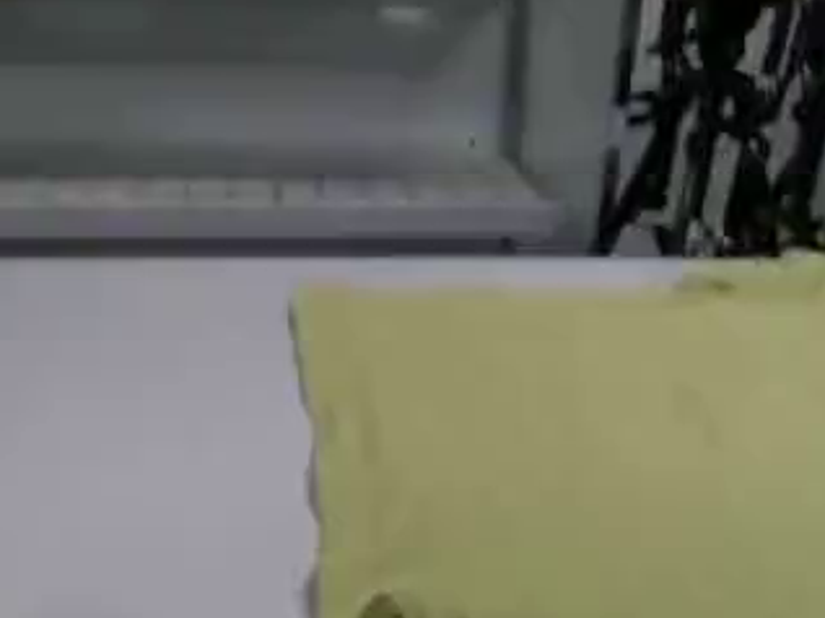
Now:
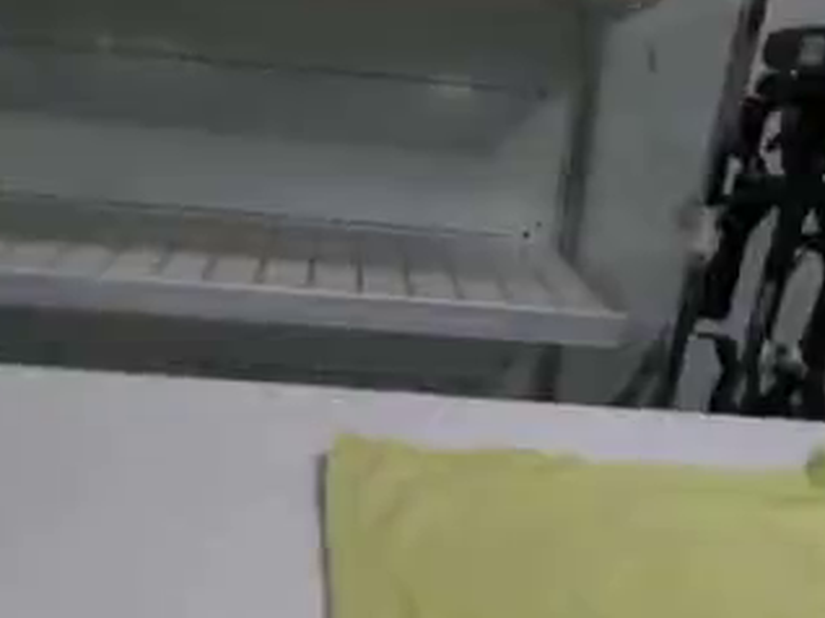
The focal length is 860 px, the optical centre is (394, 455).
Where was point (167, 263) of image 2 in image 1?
[142, 191]
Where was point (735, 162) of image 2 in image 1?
[654, 59]
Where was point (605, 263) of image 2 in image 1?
[543, 161]
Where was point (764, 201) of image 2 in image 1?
[687, 93]
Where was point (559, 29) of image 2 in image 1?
out of view
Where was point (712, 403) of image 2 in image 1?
hidden
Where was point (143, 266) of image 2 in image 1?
[121, 194]
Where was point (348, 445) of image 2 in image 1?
[312, 292]
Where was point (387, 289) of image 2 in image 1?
[346, 198]
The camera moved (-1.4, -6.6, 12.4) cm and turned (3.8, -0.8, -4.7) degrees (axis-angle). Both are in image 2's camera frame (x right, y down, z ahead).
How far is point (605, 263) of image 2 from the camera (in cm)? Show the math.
Same point in image 1: (543, 161)
Lens distortion: small
With the camera's turn undone = (543, 161) rotated by (-3.8, 0.8, 4.7) degrees = (573, 236)
Shift in x = 573 − 605 = -32 px
Pixels from centre = 573 − 394 = 179 px
Depth = (focal length × move right − pixels from centre × move ahead) / shift = (860 × (-1.4) − 179 × 12.4) / (-32) = (-1204 − 2219.6) / (-32) = -3423.6 / (-32) = 107.0 cm
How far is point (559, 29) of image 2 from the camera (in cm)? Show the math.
Same point in image 1: out of view, so can't triangulate
Depth ≈ 118.1 cm
